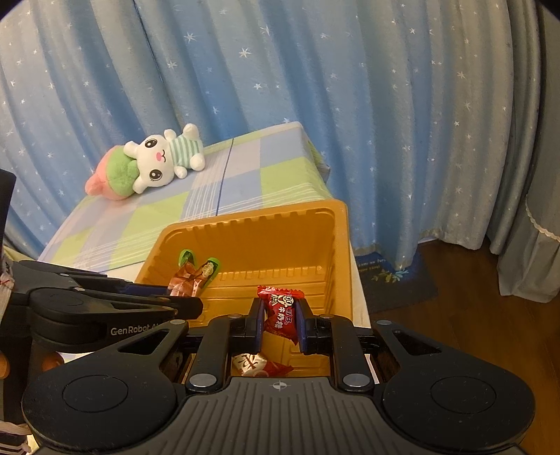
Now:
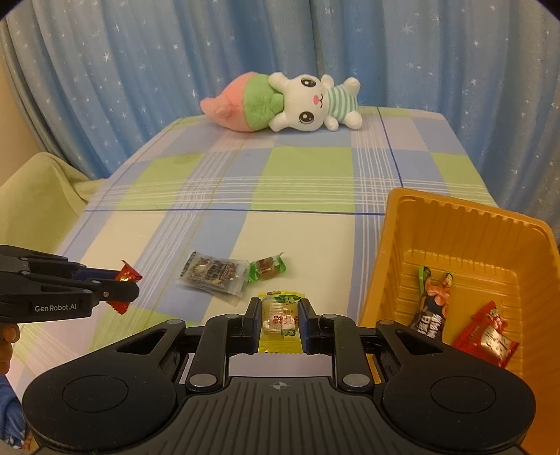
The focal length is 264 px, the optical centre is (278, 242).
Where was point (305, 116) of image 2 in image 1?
[153, 174]
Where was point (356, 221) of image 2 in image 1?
hidden
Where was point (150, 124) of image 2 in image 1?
[70, 205]
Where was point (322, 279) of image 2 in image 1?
hidden
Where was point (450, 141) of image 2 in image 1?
[290, 147]
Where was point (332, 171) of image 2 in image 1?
[167, 219]
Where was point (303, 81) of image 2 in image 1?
[147, 143]
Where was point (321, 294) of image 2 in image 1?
hidden
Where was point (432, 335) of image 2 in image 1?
hidden
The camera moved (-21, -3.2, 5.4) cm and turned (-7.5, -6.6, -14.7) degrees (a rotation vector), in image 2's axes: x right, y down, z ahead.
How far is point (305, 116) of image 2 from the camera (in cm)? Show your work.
Same point in image 1: (153, 174)
Lens distortion: too large to triangulate
Depth by eye: about 46.8 cm
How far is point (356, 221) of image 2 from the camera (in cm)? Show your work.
Same point in image 1: hidden, so can't triangulate
Depth by eye: about 32.3 cm
